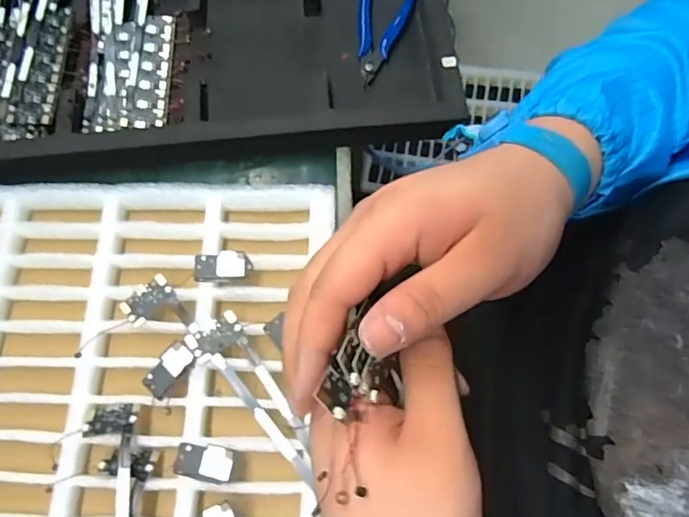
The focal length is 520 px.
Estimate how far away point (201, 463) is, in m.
0.321
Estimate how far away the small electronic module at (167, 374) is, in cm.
34.5
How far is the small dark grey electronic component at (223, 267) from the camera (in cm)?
37.0
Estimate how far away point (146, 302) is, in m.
0.360
